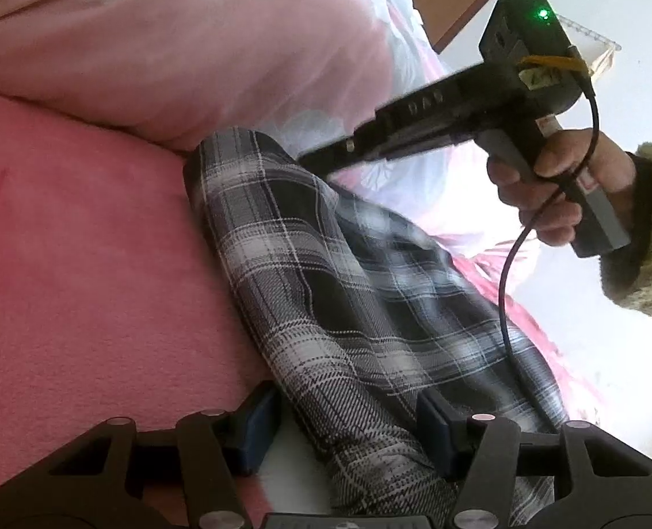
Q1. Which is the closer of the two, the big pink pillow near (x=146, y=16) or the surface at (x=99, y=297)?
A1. the surface at (x=99, y=297)

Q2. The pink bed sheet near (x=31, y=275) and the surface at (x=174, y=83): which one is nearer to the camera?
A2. the pink bed sheet near (x=31, y=275)

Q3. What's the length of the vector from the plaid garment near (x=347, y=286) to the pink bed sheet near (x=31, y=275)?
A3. approx. 0.139 meters

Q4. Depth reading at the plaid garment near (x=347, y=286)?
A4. approx. 0.206 meters

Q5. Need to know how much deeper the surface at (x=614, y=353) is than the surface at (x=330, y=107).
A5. approx. 0.986 meters

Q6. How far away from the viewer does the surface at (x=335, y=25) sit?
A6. approx. 0.307 meters

